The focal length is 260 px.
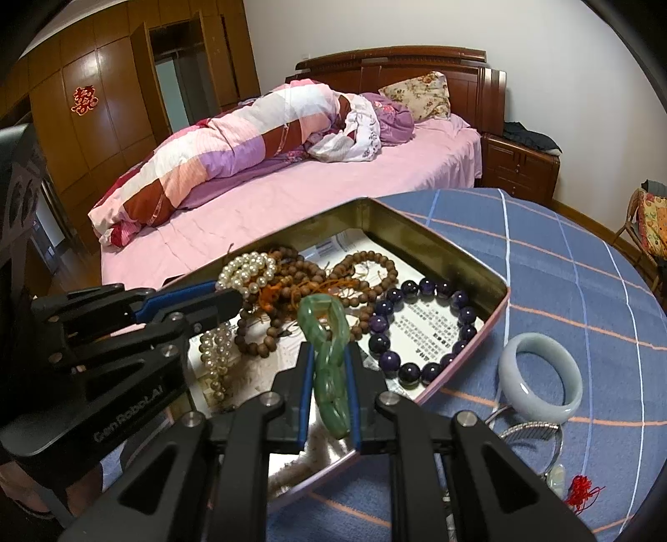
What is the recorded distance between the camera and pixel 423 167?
78.1 cm

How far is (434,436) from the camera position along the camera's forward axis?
0.200 ft

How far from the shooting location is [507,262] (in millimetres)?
198

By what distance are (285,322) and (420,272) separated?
11.3cm

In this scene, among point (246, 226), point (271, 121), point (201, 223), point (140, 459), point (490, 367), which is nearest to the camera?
point (140, 459)

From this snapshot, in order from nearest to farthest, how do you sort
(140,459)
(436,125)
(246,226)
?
1. (140,459)
2. (246,226)
3. (436,125)

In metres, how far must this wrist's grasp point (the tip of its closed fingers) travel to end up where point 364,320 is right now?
0.05

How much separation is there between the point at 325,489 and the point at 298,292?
0.12 meters

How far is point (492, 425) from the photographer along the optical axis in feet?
0.37

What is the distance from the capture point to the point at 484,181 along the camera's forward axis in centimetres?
129.4

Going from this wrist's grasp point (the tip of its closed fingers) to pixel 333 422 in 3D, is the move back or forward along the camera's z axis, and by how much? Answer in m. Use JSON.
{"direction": "back", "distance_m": 0.034}

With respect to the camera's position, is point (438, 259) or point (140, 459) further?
point (438, 259)

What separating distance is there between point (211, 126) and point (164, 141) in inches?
7.88

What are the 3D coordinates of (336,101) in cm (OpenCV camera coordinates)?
(4.6, -76.0, 86.6)

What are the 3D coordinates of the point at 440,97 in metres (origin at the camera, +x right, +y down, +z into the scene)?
(0.712, -1.163, 1.150)

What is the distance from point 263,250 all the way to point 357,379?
0.13 m

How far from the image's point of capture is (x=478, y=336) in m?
0.11

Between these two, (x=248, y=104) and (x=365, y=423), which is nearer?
(x=365, y=423)

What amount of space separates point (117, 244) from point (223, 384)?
859 mm

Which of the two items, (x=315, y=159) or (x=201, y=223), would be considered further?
(x=315, y=159)

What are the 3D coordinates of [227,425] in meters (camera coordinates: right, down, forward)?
(-0.030, 0.044, 0.067)

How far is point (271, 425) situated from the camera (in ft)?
0.22

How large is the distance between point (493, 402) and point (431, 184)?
32.03 inches

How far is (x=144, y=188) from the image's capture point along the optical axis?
2.079 ft

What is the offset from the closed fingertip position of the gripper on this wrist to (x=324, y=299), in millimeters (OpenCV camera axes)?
(-1, -29, 11)

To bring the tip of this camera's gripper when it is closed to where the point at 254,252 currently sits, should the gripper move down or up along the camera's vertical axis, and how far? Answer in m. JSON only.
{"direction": "up", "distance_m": 0.060}

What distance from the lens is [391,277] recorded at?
0.632 feet
